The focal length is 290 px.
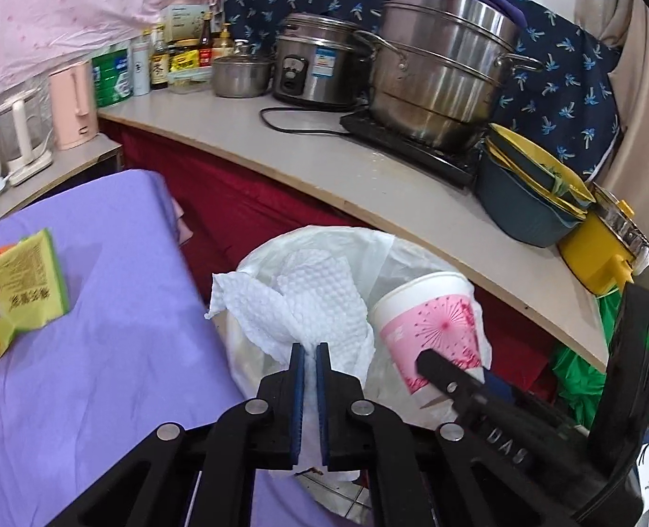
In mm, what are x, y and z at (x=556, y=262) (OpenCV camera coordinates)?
(436, -9, 411)

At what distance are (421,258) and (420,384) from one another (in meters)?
0.193

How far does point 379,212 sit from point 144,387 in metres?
0.330

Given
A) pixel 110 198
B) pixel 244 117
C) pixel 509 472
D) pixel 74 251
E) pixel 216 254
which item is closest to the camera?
pixel 509 472

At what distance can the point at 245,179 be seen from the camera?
1.664ft

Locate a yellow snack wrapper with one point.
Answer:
(10, 294)

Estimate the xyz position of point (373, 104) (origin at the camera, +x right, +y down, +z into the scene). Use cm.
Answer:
(10.2, -32.4, 52.0)

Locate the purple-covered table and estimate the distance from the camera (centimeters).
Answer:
[113, 346], 20.6 centimeters

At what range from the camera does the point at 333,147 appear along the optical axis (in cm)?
49.9

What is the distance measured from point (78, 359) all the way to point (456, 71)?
641 mm

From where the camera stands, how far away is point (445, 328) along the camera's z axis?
0.175 metres

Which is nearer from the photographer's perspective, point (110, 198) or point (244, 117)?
point (110, 198)

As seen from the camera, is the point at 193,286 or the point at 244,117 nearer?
the point at 193,286

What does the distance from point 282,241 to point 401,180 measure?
25.3 cm

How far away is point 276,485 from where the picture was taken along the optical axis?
167mm

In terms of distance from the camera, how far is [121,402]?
0.175m

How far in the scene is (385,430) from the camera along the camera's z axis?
0.216ft

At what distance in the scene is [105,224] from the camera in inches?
12.23

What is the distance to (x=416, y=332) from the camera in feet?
0.598
